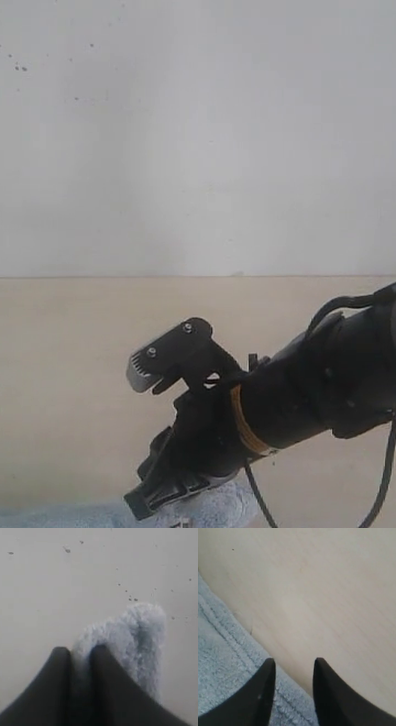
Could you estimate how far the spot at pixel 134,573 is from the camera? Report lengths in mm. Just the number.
591
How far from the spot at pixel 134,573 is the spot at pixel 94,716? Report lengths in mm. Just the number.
501
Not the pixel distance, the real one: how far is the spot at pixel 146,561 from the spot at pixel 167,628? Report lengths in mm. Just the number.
128
